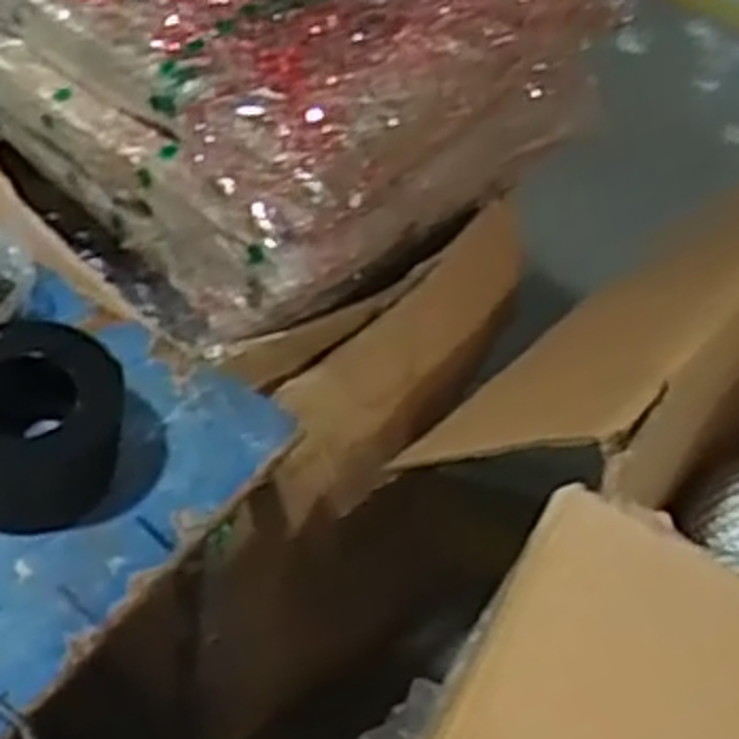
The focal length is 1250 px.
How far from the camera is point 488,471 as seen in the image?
4.549 feet

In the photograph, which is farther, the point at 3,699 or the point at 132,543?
the point at 132,543

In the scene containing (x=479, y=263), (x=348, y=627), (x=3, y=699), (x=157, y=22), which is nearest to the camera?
(x=3, y=699)

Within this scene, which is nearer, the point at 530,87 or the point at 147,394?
the point at 147,394

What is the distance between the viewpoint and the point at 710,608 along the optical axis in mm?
899

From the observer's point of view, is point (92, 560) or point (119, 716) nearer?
point (92, 560)

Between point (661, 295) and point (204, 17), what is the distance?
0.441 metres

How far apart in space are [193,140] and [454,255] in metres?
0.283

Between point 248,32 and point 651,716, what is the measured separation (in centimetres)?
61.7

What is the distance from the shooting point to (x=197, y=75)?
90.7 cm

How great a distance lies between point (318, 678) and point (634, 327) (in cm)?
55.0

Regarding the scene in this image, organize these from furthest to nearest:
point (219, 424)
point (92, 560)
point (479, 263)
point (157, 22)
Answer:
1. point (479, 263)
2. point (157, 22)
3. point (219, 424)
4. point (92, 560)

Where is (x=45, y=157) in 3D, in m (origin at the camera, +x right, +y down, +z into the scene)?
(-0.273, -0.179, 1.034)

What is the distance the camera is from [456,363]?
1130 millimetres

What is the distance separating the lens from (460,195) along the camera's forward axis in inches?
41.54

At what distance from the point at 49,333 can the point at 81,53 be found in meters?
0.306

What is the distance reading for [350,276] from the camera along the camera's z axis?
38.28 inches

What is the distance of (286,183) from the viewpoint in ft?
2.799

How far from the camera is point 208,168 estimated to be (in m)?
0.887

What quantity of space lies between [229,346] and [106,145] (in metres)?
0.183

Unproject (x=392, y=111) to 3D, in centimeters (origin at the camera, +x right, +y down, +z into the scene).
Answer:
(1.7, -18.7, 90.1)

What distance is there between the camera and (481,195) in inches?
43.16

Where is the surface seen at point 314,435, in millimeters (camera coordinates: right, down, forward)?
(-45, 53, 1012)
